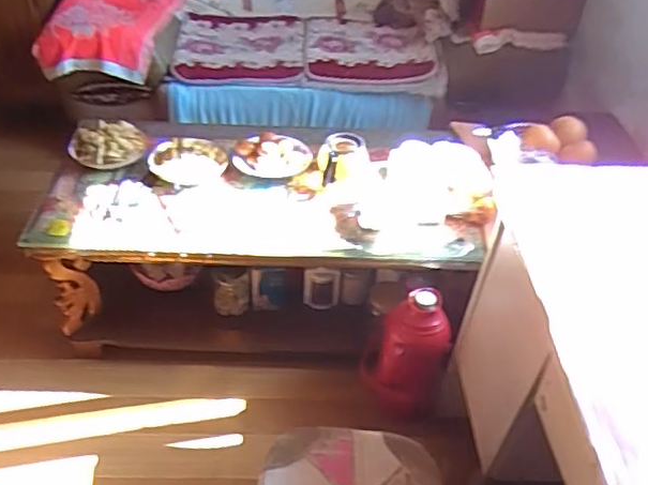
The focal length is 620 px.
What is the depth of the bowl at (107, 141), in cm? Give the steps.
Opposite edges: (68, 143), (148, 147)
True span ~ 21.5 cm
Span in the image = sqrt((148 - 68)**2 + (147 - 143)**2) = 80 px
Distance from the camera = focal length * true span / span in the image = 620 * 21.5 / 80 = 166.6 cm
